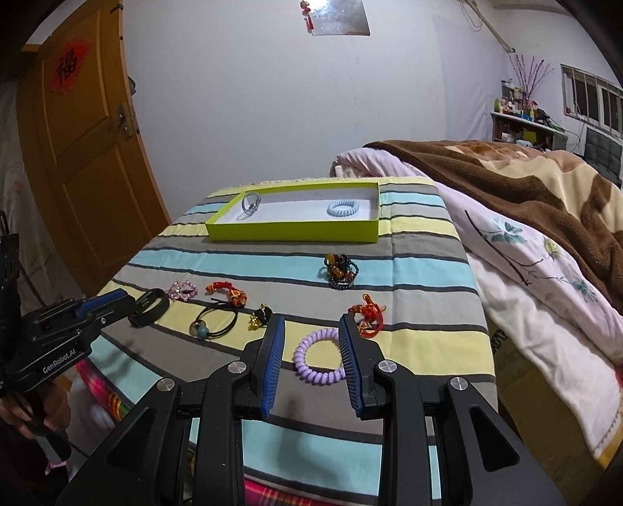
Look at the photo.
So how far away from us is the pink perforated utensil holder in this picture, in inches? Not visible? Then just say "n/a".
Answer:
n/a
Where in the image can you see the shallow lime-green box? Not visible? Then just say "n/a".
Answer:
(291, 234)
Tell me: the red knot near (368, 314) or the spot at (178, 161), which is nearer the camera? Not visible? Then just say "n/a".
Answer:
It looks like the red knot near (368, 314) is nearer.
